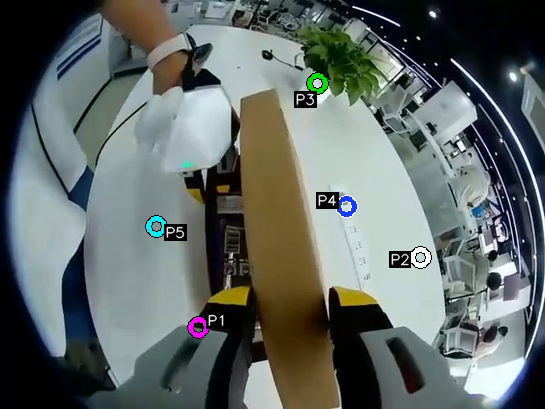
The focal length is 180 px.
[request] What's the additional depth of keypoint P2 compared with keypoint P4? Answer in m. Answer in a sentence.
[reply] Behind keypoint P4, at a greater camera distance, sits keypoint P2, by 0.087 m.
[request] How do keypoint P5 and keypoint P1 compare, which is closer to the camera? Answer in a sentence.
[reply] Of keypoint P5 and keypoint P1, nearest the camera position is keypoint P1.
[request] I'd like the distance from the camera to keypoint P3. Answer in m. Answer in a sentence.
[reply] Judging by eye, keypoint P3 is 0.529 m from the camera.
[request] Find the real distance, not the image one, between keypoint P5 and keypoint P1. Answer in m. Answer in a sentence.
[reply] The estimated distance from keypoint P1 to keypoint P5 is 0.265 m.
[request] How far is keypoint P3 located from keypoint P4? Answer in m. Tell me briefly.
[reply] Straight-line distance, keypoint P3 to keypoint P4: 0.456 m.
